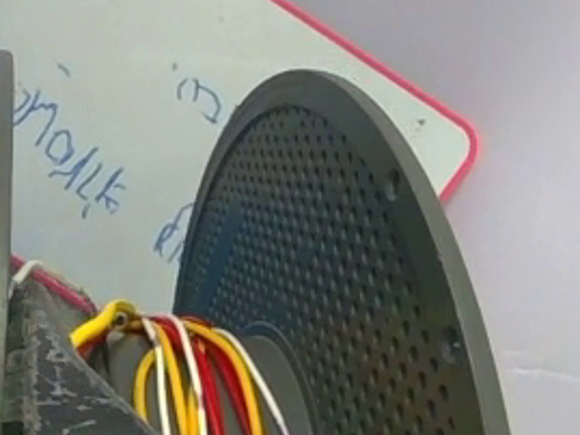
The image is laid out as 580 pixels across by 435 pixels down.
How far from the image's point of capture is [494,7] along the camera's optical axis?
31.28 inches

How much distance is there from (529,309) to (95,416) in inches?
29.24

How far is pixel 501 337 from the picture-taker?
817 millimetres

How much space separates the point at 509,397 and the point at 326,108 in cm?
66.0

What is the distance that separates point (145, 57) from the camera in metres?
0.744

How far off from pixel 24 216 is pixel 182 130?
5.83 inches

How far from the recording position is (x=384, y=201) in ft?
0.584

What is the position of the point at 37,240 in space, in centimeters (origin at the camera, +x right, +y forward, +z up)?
(-20.8, 75.5, -1.9)

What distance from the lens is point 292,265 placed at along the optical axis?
21.0 cm

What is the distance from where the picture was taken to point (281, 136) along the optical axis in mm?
218

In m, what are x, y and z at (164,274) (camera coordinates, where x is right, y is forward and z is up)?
(-0.105, 0.782, -0.048)

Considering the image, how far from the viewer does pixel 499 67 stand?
798 mm

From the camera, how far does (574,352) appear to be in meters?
0.787

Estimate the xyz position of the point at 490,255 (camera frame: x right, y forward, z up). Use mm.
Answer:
(153, 817, -30)

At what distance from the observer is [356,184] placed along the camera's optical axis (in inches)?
7.40

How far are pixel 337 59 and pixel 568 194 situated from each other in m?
0.199

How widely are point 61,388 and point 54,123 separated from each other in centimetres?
67.2
